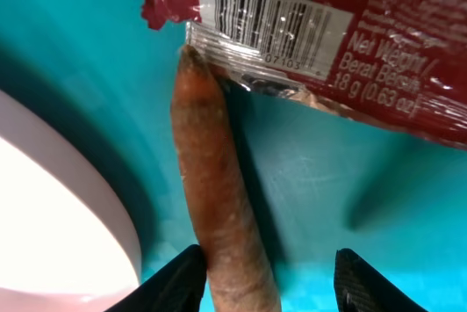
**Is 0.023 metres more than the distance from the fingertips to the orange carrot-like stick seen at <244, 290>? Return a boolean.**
True

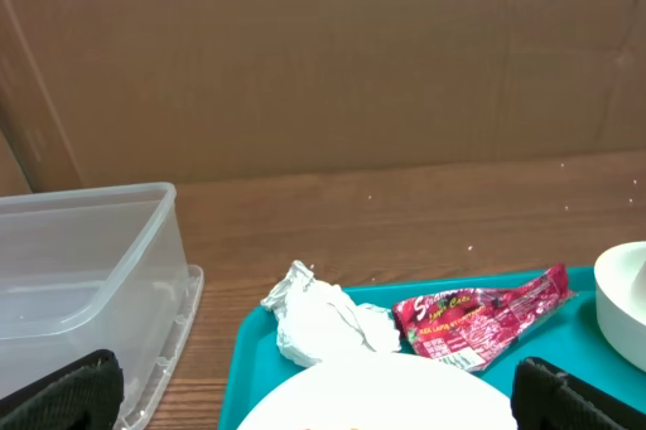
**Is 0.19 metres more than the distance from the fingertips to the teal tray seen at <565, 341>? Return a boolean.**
False

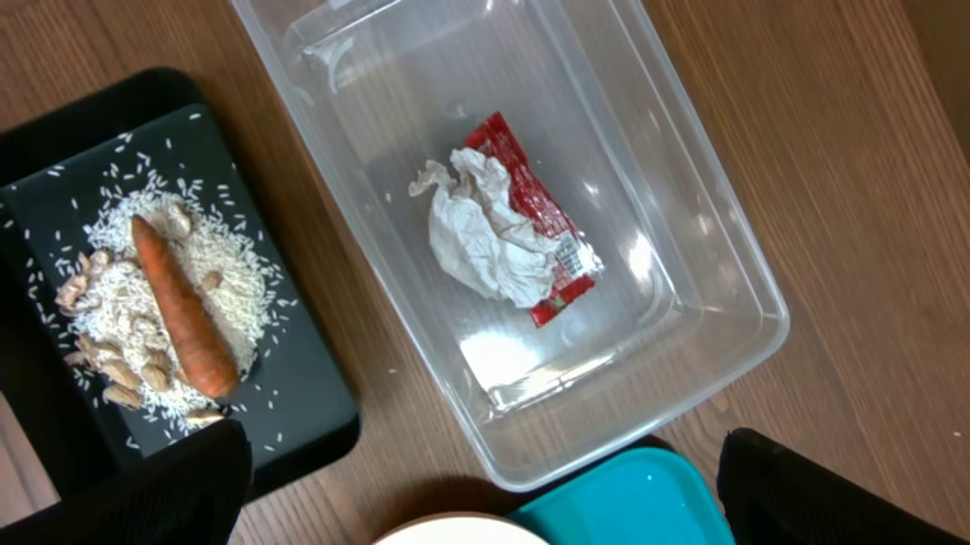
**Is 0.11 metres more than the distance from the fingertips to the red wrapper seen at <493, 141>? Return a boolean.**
False

